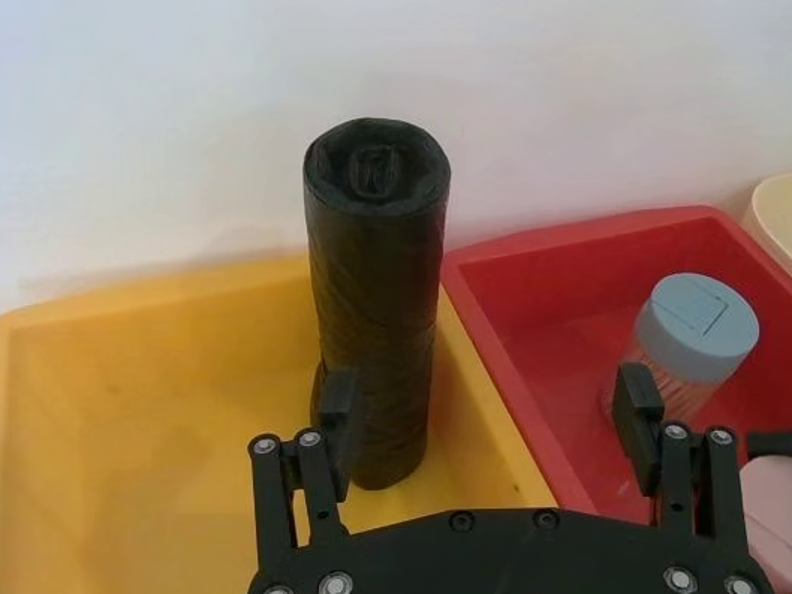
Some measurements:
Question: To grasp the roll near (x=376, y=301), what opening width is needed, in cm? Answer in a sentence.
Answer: The physical width of the roll near (x=376, y=301) comes out to 4.1 centimeters.

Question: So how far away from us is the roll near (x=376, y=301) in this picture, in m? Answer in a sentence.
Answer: The depth of the roll near (x=376, y=301) is 0.185 meters.

